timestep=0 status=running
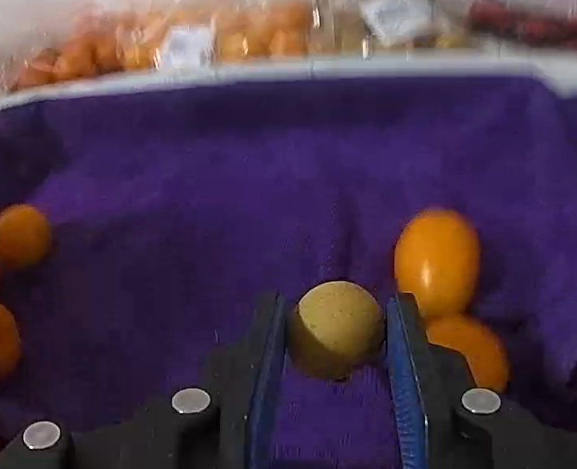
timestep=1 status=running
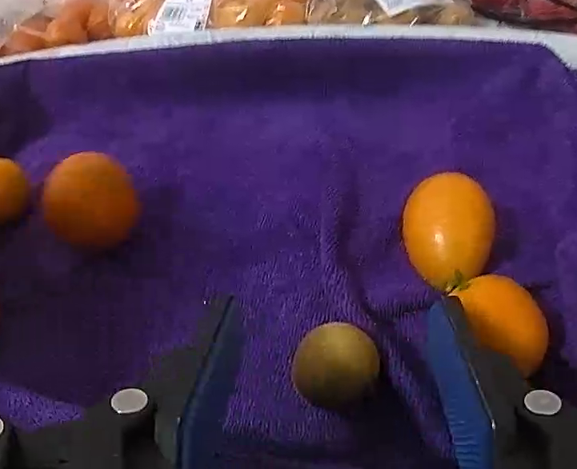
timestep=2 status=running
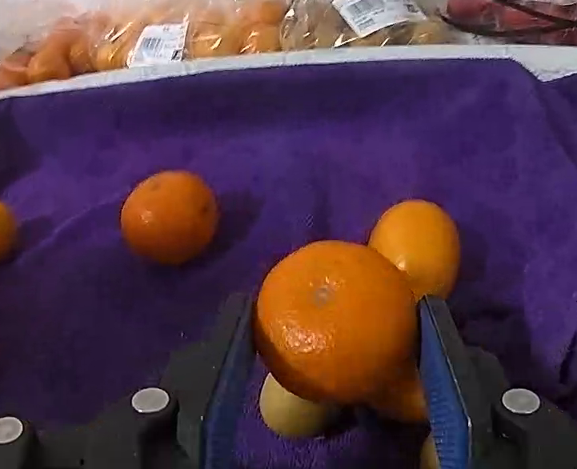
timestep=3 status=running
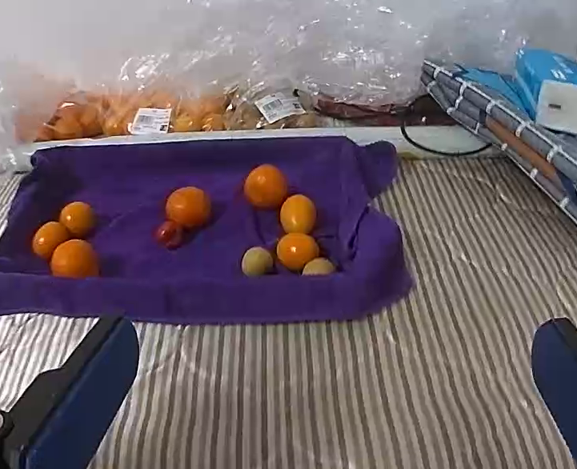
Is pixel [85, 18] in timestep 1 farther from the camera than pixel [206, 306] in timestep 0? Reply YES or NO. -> YES.
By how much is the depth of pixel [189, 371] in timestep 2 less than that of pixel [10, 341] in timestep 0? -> 9.7 cm.
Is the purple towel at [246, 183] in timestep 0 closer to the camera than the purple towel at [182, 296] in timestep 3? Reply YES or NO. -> YES.
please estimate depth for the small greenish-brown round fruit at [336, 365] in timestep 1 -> 13.1 cm.
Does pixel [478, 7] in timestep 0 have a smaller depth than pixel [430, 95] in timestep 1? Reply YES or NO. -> NO.
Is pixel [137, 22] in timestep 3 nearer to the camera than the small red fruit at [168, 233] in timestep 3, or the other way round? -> The small red fruit at [168, 233] in timestep 3.
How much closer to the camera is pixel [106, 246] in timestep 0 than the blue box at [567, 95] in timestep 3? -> 21.5 cm.
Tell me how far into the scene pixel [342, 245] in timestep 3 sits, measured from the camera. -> 41.0 cm.
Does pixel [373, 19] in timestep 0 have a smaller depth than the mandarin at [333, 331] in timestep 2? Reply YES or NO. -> NO.
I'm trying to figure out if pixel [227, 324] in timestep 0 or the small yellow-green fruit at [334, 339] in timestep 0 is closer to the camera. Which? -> The small yellow-green fruit at [334, 339] in timestep 0.
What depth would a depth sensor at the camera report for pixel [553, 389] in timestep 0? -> 12.9 cm.
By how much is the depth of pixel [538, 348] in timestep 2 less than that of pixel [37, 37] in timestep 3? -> 47.5 cm.
